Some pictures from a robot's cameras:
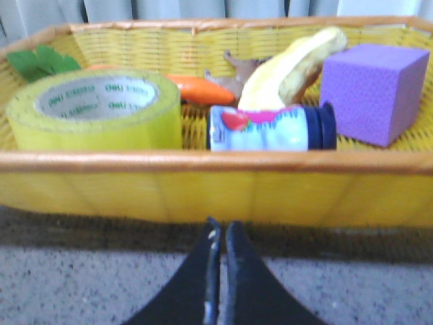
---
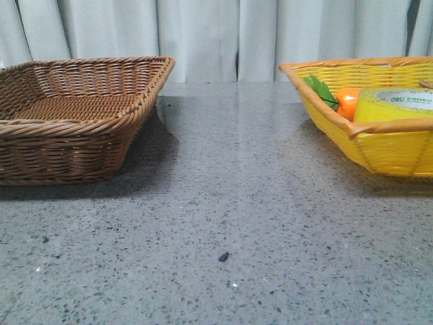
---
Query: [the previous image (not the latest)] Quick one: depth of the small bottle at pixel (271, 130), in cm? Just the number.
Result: 20.7
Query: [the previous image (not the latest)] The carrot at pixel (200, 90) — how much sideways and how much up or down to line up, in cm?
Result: left: 1.5; up: 1.9
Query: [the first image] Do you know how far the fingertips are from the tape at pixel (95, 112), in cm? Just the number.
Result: 20.3
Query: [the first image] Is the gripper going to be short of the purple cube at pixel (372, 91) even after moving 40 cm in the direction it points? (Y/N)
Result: N
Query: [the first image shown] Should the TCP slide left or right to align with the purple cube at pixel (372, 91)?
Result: right
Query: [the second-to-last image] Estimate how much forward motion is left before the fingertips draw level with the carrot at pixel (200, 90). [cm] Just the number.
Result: 21.3
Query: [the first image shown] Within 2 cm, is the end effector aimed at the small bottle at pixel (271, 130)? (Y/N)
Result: N
